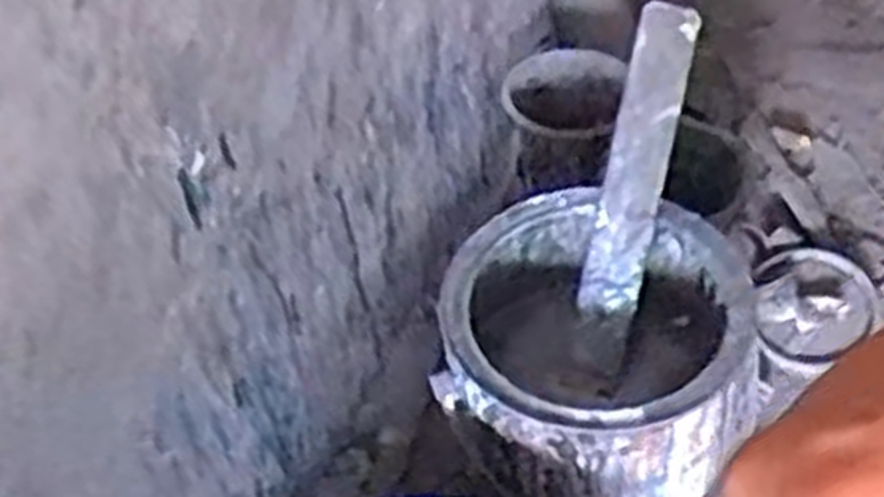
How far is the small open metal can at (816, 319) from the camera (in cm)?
87.6
